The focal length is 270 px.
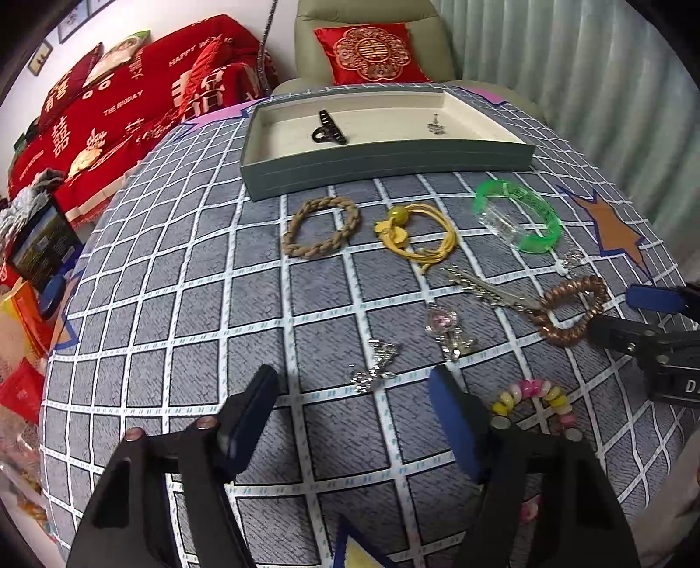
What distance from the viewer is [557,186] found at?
22.0cm

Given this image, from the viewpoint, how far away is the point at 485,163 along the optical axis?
21.7cm

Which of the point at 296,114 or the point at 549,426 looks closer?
the point at 549,426

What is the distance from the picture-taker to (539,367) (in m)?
0.120

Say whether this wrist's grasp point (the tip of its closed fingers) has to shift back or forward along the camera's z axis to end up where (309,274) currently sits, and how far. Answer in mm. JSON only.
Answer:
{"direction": "forward", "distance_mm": 30}

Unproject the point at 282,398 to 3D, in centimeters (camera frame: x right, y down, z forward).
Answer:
(-3.4, 4.8, 12.0)

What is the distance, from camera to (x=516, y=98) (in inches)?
25.51

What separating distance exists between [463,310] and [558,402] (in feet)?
0.251

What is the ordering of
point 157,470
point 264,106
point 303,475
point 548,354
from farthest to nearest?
point 264,106
point 548,354
point 303,475
point 157,470

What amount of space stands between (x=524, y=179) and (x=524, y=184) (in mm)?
13

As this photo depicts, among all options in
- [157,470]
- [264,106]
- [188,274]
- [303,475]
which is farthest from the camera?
[264,106]

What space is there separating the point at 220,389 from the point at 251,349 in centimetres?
2.8

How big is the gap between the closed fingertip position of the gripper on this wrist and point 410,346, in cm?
3.1

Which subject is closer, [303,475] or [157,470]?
[157,470]

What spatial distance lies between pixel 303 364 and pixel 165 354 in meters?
0.090

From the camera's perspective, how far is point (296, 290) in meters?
0.155

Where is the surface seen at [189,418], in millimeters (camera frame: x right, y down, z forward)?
(-86, 63, 113)

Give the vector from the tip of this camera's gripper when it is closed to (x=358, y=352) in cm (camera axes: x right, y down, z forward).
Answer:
(0.3, -0.8, 0.2)

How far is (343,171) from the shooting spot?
0.201 meters

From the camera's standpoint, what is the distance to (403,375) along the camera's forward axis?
125 millimetres

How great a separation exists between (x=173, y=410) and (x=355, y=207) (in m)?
0.175

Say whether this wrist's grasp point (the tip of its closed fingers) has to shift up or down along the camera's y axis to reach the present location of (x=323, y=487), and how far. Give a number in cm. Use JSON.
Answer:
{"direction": "down", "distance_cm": 4.8}

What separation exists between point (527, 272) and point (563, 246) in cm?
6.1

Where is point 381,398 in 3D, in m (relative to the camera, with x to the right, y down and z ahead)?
(0.013, 0.046, 0.120)

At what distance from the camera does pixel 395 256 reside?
165mm

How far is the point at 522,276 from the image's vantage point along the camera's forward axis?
0.153 metres

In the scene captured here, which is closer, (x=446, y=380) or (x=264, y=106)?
(x=446, y=380)
